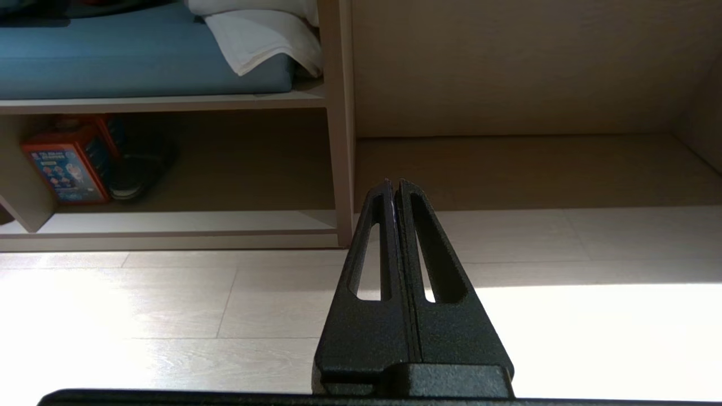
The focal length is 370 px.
(1) How far from the camera would you say the point at [628, 383] is? Answer in a sentence.
Solution: The point at [628, 383] has a depth from the camera of 27.8 inches.
(2) Work out how far the floor at [168, 293] is from the camera's viewpoint. Answer in a sentence.
Solution: The camera sees the floor at [168, 293] at a depth of 35.0 inches.
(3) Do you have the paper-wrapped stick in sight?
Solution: Nope
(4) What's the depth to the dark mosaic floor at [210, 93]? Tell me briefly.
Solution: I can't spot any dark mosaic floor.
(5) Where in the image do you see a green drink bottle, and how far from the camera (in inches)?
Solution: I don't see a green drink bottle.
(6) How far is the point at [626, 54] located from the point at [560, 221]? Answer in a sentence.
Solution: Measured in 3D, the distance from the point at [626, 54] to the point at [560, 221] is 23.1 inches.
